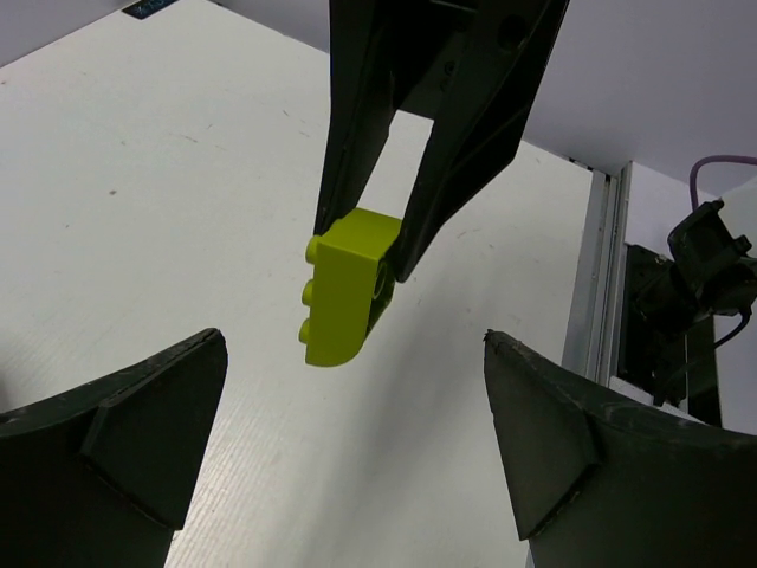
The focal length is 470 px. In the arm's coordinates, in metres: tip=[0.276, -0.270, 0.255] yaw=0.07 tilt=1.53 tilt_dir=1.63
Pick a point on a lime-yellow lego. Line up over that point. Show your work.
Lime-yellow lego: at (348, 292)
Where the gripper would land: (352, 340)
Gap right in the picture ~ -0.005 m
Gap up in the picture ~ 0.006 m
Picture right, in the arm's axes = (cos(yaw), sin(yaw)) = (cos(0.07), sin(0.07)) = (0.998, 0.070)
Picture up, in the arm's axes = (-sin(yaw), cos(yaw)) = (-0.070, 0.998)
Move = gap right * picture right + gap up * picture up = -0.005 * (0.998, 0.070) + 0.006 * (-0.070, 0.998) = (-0.005, 0.006) m
Target = tip + move = (0.276, -0.270) + (-0.005, 0.006) = (0.271, -0.264) m
Length of the move = sqrt((-0.005)**2 + 0.006**2) = 0.008 m
Lined up already (within 0.02 m)? 0.008 < 0.02, so yes
